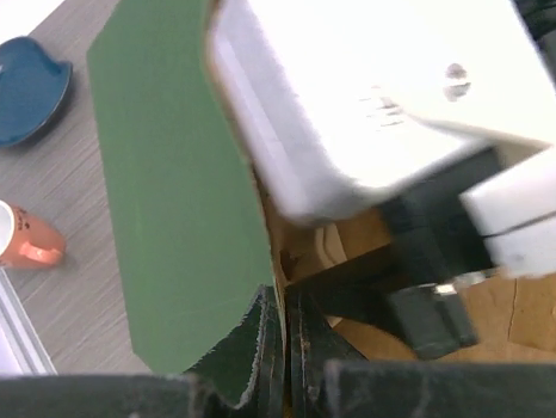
- Euclidean distance the spot at [400, 387] to the spot at [255, 17] (centimeters): 6.0
- distance from camera to the spot at [255, 17] (centimeters): 7.3
- depth of the spot at [220, 380] (centimeters): 7.5
- the spot at [265, 31] z distance from camera (centimeters): 7.3
- distance from camera to the spot at [85, 83] (centimeters): 62.8
- the spot at [105, 331] depth estimate (centimeters): 51.2
- the spot at [337, 11] range from camera (centimeters): 7.0
- depth to the spot at [400, 387] (centimeters): 3.2
